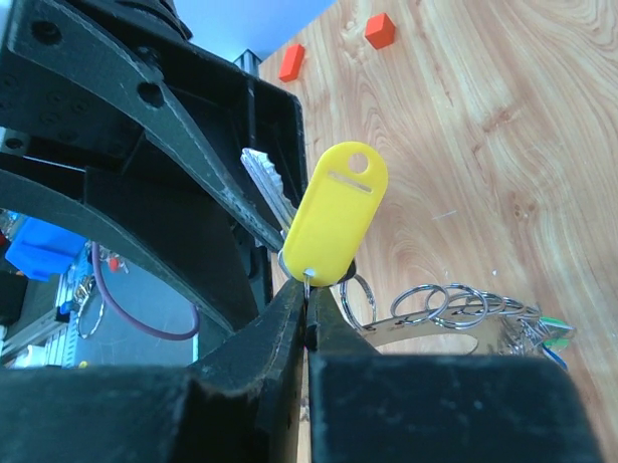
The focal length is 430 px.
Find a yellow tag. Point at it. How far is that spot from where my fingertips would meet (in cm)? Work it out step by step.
Where the fingertips would meet: at (307, 290), depth: about 14.9 cm
Yellow tag: at (337, 210), depth: about 13.3 cm
Forward = object depth - fingertip depth = 13.3 - 14.9 = -1.6 cm
Right of the fingertips: about 1.0 cm
Down from the fingertips: about -2.7 cm
Straight-line distance = sqrt(forward^2 + right^2 + down^2) = sqrt((-1.6)^2 + 1.0^2 + (-2.7)^2) = 3.3 cm
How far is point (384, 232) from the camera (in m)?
0.418
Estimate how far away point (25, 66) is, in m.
0.140
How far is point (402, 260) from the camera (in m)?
0.396
